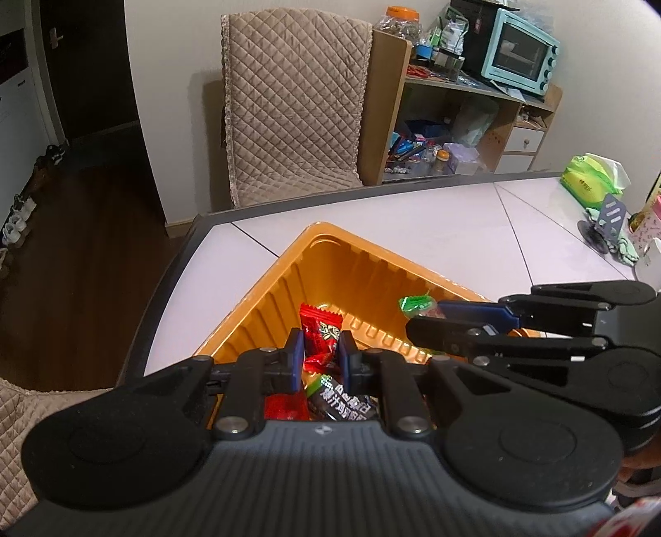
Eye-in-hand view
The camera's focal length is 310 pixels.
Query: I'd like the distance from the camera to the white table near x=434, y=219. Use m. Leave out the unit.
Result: 0.383
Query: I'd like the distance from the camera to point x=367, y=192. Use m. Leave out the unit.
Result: 0.405
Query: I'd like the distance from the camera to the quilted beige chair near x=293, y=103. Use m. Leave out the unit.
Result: 0.820
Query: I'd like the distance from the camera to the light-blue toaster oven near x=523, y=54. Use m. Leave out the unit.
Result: 0.826
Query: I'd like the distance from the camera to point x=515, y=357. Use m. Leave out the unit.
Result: 0.109
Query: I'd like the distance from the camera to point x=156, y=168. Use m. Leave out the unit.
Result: 1.066
